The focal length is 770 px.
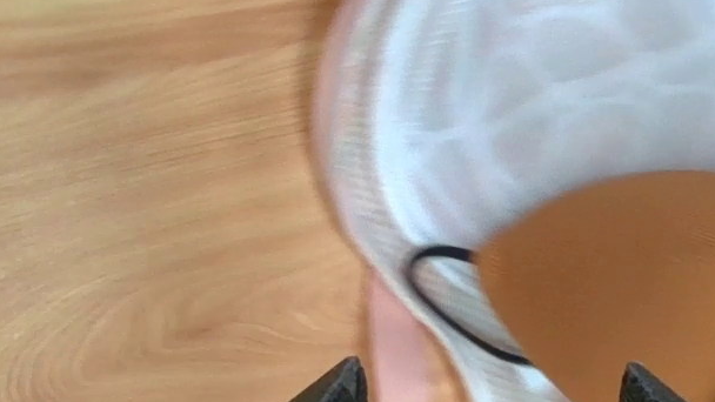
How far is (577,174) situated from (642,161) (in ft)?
0.098

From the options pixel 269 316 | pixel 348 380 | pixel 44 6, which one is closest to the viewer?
pixel 348 380

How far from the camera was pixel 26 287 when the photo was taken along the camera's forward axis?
264 millimetres

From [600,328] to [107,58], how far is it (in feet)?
0.594

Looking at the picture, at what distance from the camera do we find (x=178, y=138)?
0.876ft

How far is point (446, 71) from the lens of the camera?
0.275 meters

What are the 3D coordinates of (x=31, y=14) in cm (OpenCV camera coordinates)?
(-9.5, -5.5, 25.5)

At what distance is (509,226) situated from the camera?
0.911ft

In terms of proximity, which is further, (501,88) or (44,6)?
(501,88)

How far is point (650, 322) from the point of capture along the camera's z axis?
24.4 cm

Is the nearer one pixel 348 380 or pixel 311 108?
pixel 348 380

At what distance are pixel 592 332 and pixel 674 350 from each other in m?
0.028

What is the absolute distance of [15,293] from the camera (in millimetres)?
263

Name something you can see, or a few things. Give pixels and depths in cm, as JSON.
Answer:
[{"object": "bra cup", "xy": [650, 293], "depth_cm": 24.8}]

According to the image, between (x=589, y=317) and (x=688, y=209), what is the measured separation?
54 millimetres

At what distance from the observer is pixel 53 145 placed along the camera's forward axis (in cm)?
26.1

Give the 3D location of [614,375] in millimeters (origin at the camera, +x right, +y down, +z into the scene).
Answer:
(86, 58, 242)

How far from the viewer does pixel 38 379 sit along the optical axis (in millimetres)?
267
